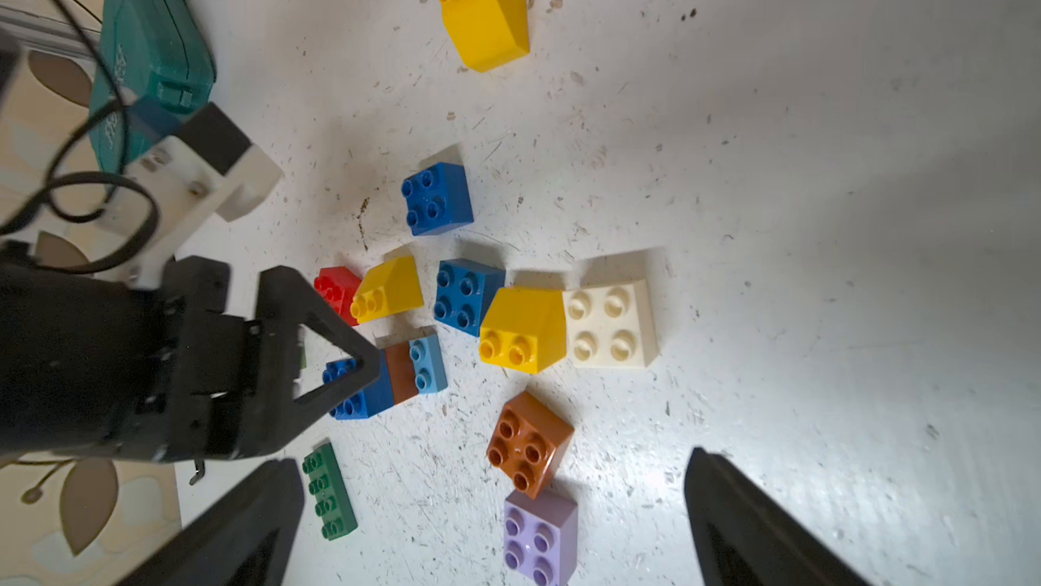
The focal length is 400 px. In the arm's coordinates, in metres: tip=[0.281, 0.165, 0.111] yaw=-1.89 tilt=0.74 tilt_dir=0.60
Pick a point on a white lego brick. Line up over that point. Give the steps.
White lego brick: pixel (609, 312)
Spot straight below the gripper: (629, 369)
Gap right in the picture ≈ -0.001 m
Gap up in the picture ≈ 0.027 m
Picture right, in the arm's axes = (cos(yaw), sin(yaw)) = (cos(-1.89), sin(-1.89)) = (-0.314, -0.949)
Picture up, in the arm's axes = (-sin(yaw), cos(yaw)) = (0.949, -0.314)
Move = gap right * picture right + gap up * picture up = -0.001 * (-0.314, -0.949) + 0.027 * (0.949, -0.314) = (0.026, -0.008) m
New position = tip + move = (0.281, 0.165) + (0.026, -0.008) = (0.307, 0.157) m
Length of the move = sqrt(0.026^2 + (-0.008)^2) = 0.027 m
Lined up before moving (within 0.02 m)? 0.027 >= 0.02, so no
